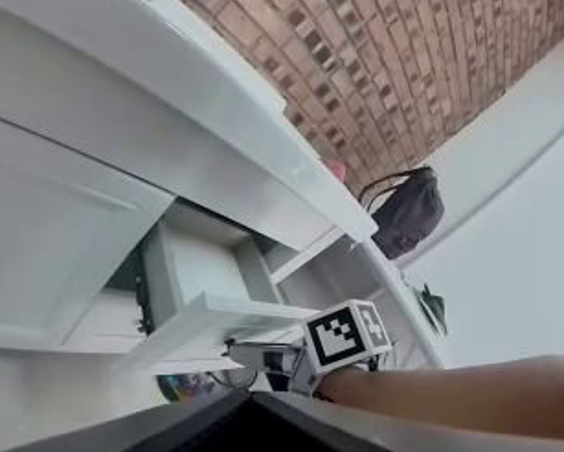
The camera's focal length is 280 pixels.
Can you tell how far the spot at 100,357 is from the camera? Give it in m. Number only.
0.661

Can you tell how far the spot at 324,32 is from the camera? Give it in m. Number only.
0.760

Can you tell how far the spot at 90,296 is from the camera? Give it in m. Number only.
0.382

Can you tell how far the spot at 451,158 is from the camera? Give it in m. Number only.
1.526

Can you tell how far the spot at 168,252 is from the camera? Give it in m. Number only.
0.346

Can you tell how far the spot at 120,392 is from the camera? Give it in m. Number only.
0.642

